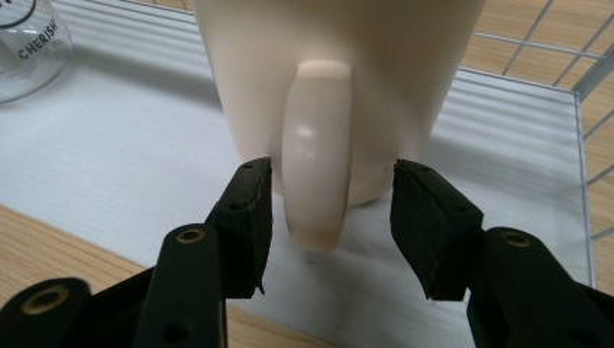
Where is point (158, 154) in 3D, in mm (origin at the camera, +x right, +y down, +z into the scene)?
(-70, -9, 148)

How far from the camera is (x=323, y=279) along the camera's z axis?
0.379ft

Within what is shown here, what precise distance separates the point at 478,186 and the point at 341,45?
0.104 meters

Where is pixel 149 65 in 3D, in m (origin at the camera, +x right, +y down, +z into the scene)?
(-0.091, -0.063, 0.182)

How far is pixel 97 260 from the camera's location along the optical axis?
0.457 feet

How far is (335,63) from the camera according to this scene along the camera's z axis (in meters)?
0.061

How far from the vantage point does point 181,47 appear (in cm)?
19.0

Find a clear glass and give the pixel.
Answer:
(28, 50)

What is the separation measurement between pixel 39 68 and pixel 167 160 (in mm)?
91

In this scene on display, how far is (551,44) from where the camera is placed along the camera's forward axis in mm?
203

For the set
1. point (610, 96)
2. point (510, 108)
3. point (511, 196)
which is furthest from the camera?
point (610, 96)

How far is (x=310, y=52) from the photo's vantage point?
0.061m

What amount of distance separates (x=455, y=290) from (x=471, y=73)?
0.451 feet

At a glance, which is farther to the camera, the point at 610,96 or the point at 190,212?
the point at 610,96

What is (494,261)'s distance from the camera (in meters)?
0.061

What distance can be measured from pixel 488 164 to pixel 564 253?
0.142ft

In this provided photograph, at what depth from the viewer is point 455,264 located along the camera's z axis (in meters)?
0.071

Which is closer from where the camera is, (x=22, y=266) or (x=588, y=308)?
(x=588, y=308)
